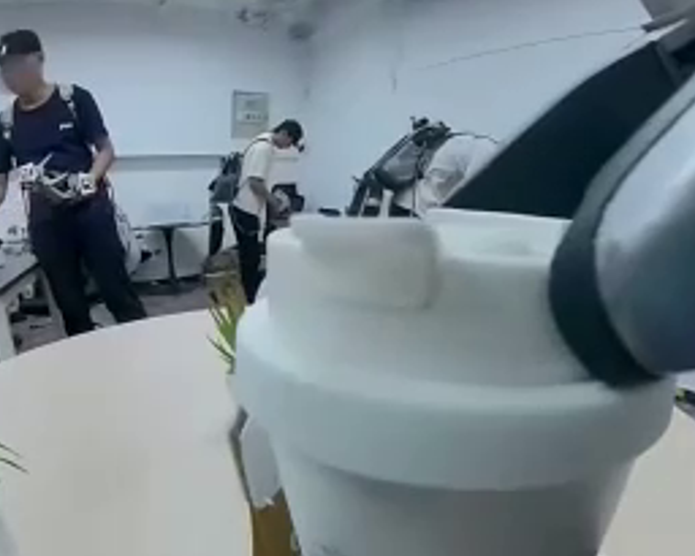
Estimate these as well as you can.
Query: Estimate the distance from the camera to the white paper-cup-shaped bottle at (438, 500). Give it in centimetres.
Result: 5 centimetres
